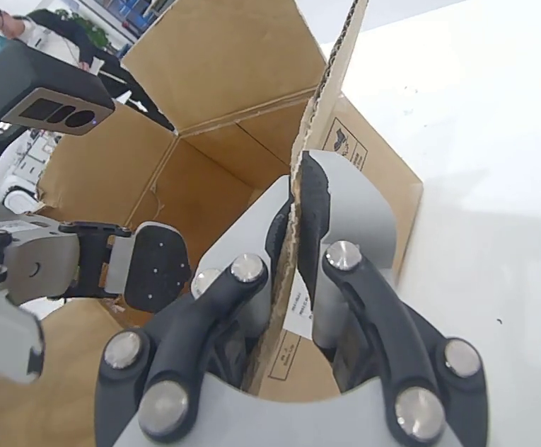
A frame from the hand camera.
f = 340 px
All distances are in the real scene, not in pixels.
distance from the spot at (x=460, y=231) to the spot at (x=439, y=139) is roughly 11.6 centimetres
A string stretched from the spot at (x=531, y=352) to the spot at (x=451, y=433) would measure 23.8 centimetres.
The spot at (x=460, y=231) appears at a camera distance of 30.0 centimetres.
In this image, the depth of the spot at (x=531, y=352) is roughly 23.0 centimetres.
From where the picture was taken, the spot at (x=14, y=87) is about 17.1 centimetres away.
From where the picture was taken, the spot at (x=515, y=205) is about 27.2 centimetres away.
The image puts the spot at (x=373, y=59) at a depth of 50.2 centimetres.
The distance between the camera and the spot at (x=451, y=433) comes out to 5.6 centimetres.
